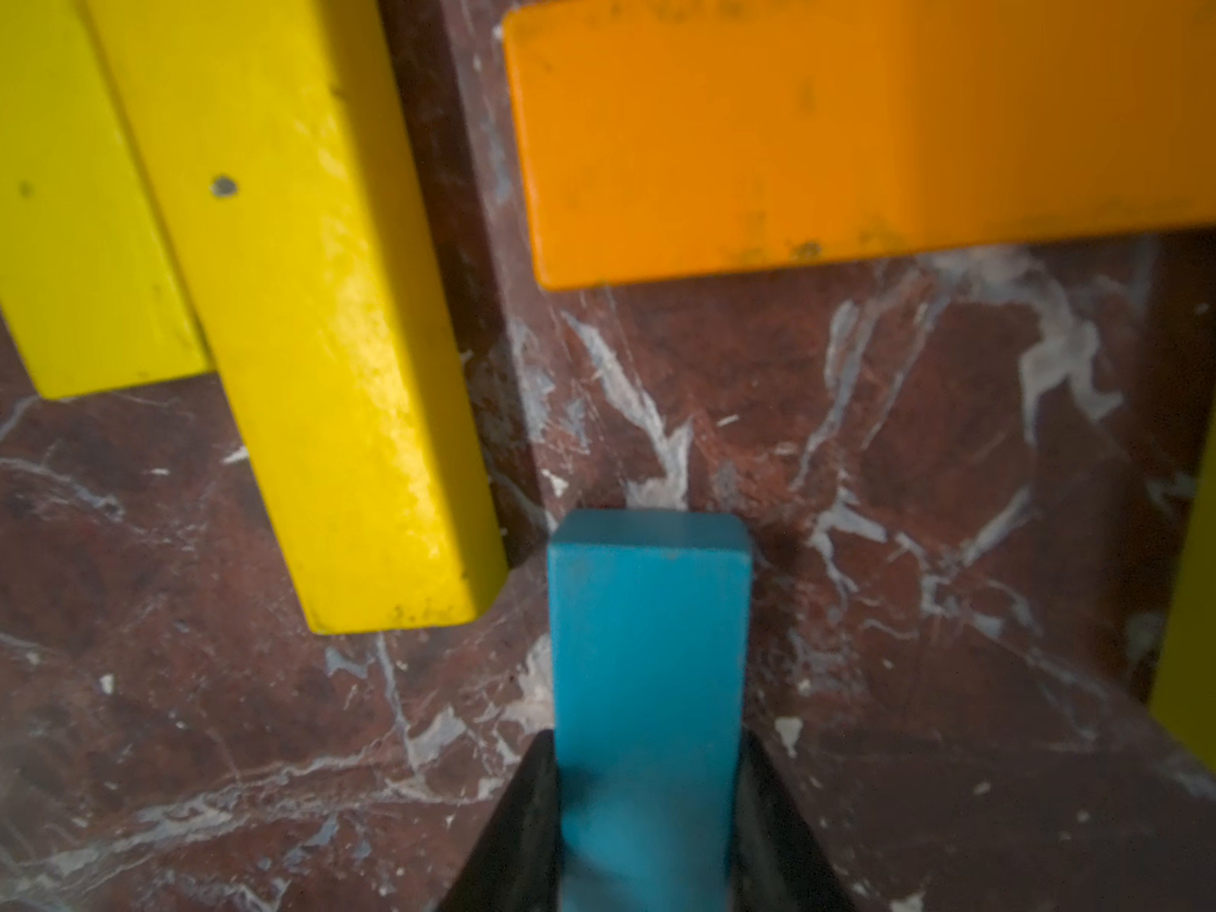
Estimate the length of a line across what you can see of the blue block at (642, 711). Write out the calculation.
Actual size ≈ 2.8 cm
Edge pixels: (555, 711), (741, 711)
Apparent size = 741 - 555 = 186 px
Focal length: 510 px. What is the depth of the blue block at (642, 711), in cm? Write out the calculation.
Distance from the camera = focal length × actual size / apparent size = 510 × 2.8 / 186 = 7.7 cm
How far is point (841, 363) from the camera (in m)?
0.08
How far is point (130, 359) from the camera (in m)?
0.07
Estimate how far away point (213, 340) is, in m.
0.07
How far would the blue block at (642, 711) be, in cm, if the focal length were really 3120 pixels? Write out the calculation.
Distance from the camera = focal length × actual size / apparent size = 3120 × 2.8 / 186 = 47.0 cm
